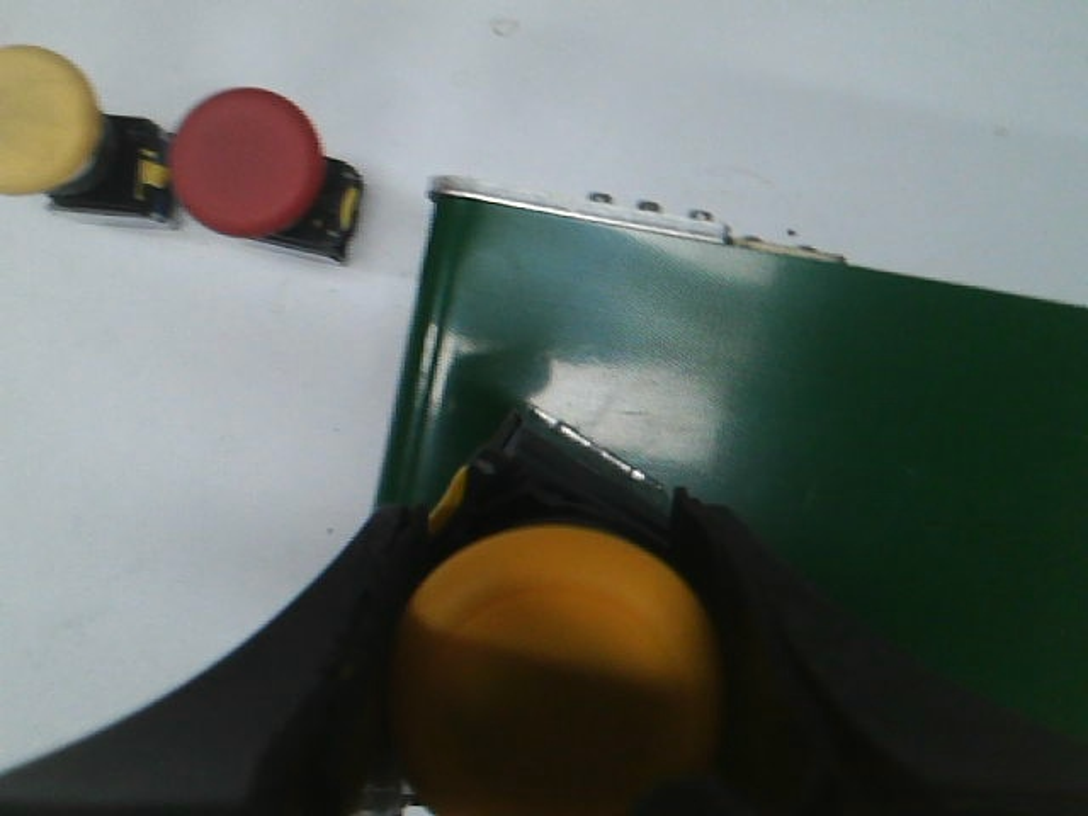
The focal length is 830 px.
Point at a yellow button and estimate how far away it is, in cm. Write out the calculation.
Pixel: (51, 118)
Edges: (51, 51), (51, 187)
Size in pixels = 187 - 51 = 136 px
True size: about 3.4 cm
Depth = focal length * true size / size in pixels = 830 * 3.4 / 136 = 20.8 cm
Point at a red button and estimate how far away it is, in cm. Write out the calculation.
Pixel: (247, 160)
Edges: (170, 163), (323, 163)
Size in pixels = 323 - 170 = 153 px
True size: about 3.9 cm
Depth = focal length * true size / size in pixels = 830 * 3.9 / 153 = 21.2 cm
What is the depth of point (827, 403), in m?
0.224
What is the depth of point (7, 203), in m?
0.282
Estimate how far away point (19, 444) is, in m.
0.279
